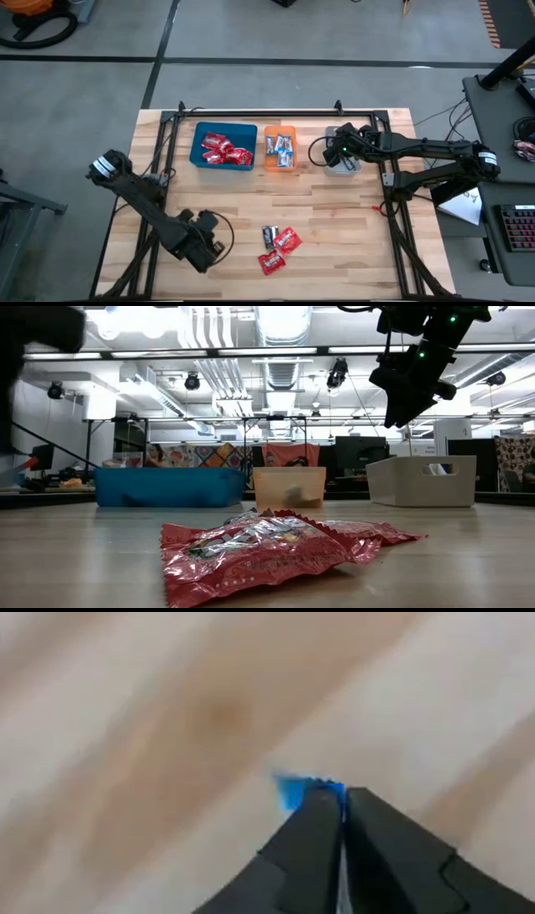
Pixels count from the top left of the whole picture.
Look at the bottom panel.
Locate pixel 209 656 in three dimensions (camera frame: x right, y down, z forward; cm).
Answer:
(-1.7, -3.2, 15.8)

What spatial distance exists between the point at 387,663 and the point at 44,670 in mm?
104

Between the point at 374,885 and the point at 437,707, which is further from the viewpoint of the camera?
the point at 437,707

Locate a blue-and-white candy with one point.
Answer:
[292,793]

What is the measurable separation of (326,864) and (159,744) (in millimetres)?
102

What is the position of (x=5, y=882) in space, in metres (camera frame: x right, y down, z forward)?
(-0.083, 0.038, 0.176)

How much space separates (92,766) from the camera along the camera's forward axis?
0.548 ft

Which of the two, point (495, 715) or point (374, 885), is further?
point (495, 715)

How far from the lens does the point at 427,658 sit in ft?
0.496

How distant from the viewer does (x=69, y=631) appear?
0.161m

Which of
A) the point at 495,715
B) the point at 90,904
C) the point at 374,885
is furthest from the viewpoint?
the point at 90,904

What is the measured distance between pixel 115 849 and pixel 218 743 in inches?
1.85

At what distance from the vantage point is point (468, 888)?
0.213ft

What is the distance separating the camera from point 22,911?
17.7 cm

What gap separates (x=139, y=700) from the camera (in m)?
0.162

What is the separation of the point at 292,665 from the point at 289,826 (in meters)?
0.080

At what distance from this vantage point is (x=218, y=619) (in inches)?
6.13

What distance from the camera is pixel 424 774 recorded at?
0.514ft
